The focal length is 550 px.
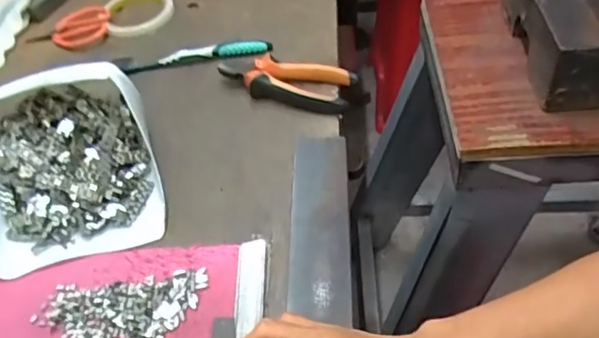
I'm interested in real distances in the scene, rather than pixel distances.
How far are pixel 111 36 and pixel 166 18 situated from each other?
0.074 metres

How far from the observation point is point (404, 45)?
53.82 inches

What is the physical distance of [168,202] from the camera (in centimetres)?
50.3

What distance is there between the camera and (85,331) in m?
0.413

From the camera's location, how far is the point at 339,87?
58.6cm

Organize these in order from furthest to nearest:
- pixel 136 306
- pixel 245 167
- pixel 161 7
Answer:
pixel 161 7
pixel 245 167
pixel 136 306

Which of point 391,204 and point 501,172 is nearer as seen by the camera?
point 501,172

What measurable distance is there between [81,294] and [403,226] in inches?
36.05

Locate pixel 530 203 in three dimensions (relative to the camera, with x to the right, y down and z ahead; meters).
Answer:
(0.258, 0.039, 0.615)

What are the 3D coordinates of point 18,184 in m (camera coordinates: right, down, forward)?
(-0.251, 0.014, 0.492)

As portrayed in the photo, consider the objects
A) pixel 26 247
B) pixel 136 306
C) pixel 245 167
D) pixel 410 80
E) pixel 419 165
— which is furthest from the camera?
pixel 419 165

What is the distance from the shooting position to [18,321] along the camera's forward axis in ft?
1.396

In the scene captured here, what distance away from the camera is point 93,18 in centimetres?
71.4

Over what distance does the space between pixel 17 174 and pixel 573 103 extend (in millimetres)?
545

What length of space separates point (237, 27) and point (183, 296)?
0.420 metres

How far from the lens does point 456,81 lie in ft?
2.046

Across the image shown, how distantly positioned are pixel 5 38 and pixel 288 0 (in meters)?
0.369

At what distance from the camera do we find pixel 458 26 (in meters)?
0.696

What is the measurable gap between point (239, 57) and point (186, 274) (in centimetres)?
29.2

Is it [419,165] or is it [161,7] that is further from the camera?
[419,165]

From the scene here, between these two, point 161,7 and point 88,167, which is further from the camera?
point 161,7

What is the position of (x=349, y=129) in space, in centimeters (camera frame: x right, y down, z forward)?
(13.1, -10.4, 145.2)

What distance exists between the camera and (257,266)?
0.438 meters
